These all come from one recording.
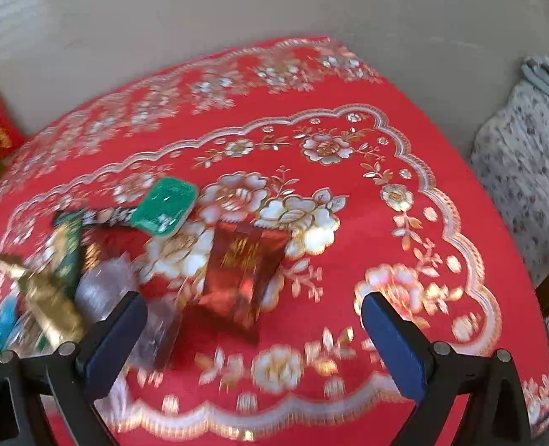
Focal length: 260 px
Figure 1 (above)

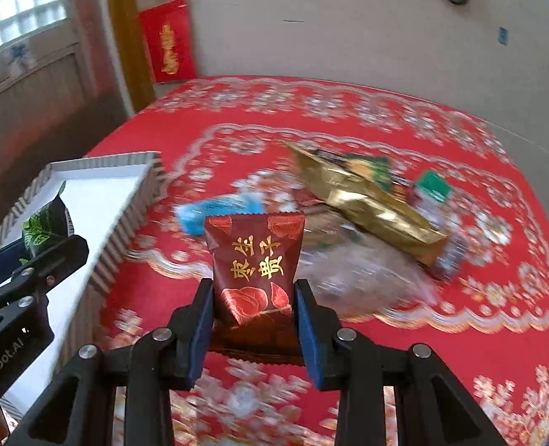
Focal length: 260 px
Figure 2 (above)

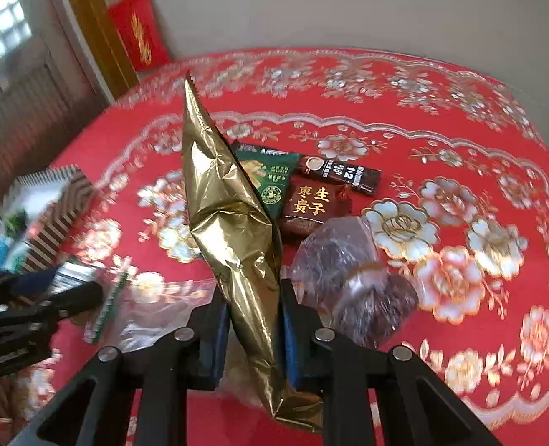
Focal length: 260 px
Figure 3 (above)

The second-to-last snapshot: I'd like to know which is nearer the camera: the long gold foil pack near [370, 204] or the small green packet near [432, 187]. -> long gold foil pack
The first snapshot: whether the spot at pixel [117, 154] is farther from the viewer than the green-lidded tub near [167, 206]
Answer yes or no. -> yes
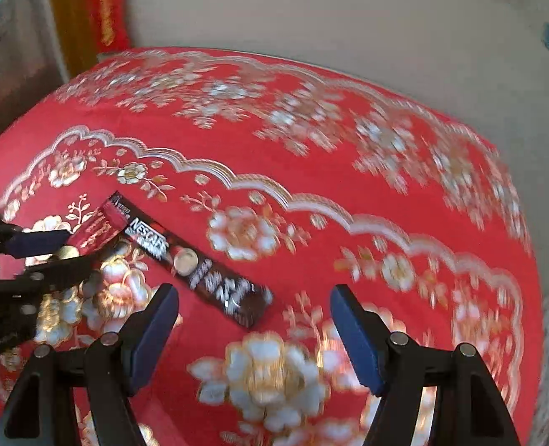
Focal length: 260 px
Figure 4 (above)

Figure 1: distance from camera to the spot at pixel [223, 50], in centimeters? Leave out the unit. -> 43.5
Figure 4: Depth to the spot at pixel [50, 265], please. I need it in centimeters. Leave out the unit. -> 11.1
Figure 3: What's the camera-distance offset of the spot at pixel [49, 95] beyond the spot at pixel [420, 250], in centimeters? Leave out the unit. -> 25.2
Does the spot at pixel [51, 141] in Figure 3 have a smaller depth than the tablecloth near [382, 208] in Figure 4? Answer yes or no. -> no
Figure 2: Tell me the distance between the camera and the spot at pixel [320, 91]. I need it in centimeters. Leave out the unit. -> 51.1
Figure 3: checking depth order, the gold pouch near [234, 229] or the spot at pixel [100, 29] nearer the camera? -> gold pouch near [234, 229]
